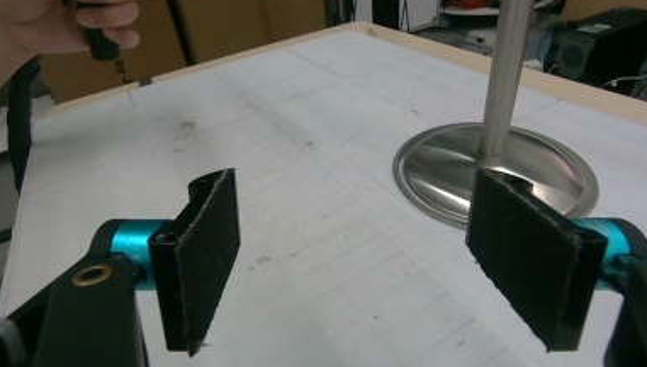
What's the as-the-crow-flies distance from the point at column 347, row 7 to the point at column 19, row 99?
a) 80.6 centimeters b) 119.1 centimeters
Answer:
b) 119.1 centimeters
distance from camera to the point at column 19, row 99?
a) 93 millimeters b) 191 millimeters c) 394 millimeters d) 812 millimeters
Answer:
c) 394 millimeters
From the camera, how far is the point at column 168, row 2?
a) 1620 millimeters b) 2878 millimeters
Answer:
a) 1620 millimeters
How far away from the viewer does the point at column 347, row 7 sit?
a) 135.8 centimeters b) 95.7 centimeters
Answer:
a) 135.8 centimeters
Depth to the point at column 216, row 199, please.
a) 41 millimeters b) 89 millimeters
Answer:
b) 89 millimeters
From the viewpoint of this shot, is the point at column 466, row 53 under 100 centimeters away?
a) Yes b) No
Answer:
a) Yes
